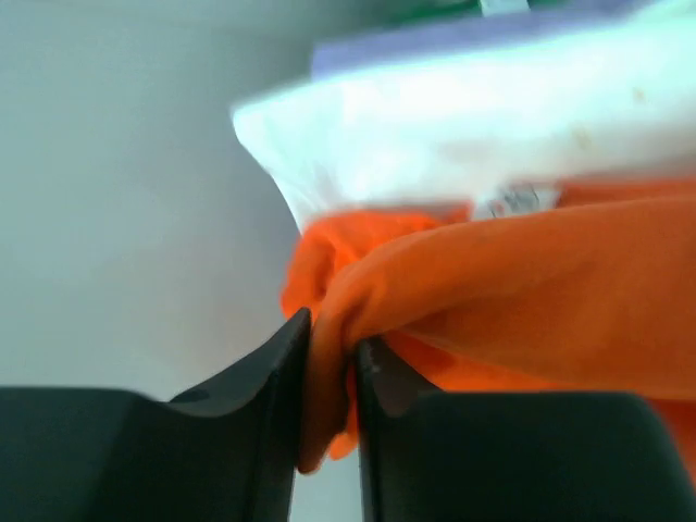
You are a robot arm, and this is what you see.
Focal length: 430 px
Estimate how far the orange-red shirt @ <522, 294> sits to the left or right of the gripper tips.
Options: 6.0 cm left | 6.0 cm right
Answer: 6.0 cm right
